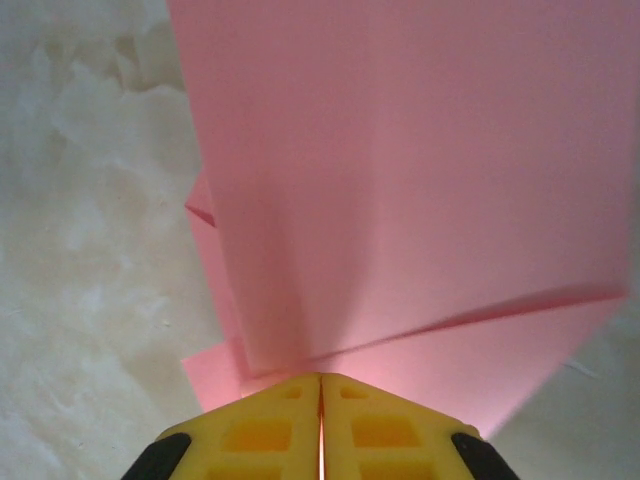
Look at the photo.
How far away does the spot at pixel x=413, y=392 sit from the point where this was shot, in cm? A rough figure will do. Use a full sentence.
The z-distance from the camera to the spot at pixel x=413, y=392 is 12 centimeters.
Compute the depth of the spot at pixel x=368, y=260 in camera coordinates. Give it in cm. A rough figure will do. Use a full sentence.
Looking through the camera, the spot at pixel x=368, y=260 is about 12 centimeters away.
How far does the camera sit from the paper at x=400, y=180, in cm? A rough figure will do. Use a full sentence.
From the lens, the paper at x=400, y=180 is about 12 centimeters away.
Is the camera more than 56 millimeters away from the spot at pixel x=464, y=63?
Yes
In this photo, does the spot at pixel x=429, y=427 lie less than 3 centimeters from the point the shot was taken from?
No
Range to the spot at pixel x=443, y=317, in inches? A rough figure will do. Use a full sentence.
From where the picture was taken, the spot at pixel x=443, y=317 is about 4 inches away.
